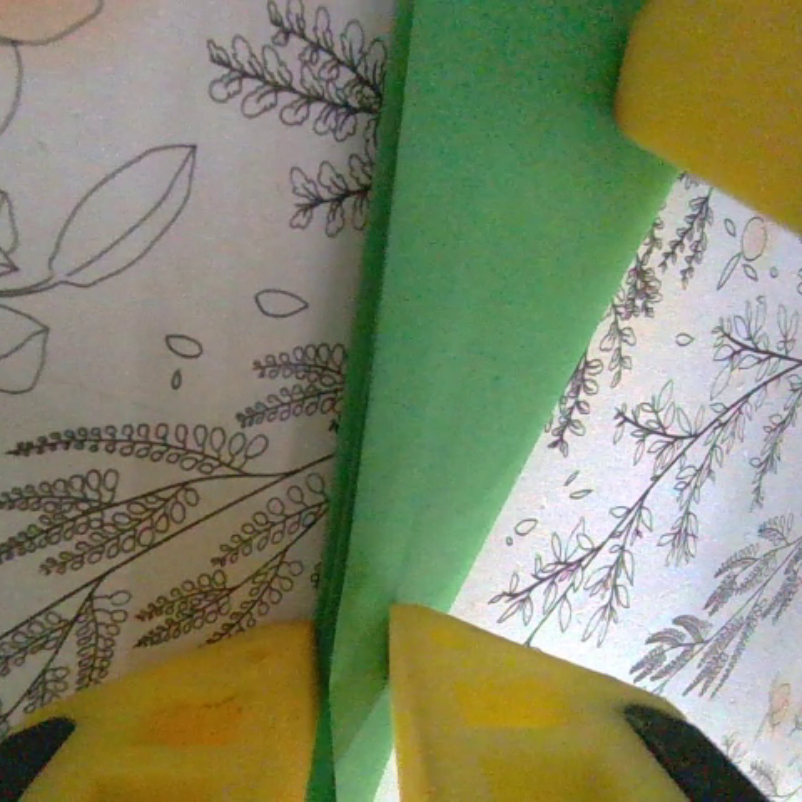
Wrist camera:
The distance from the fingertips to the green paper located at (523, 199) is 3 inches.
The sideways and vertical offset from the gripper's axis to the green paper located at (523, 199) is 1 inch to the right and 2 inches up.
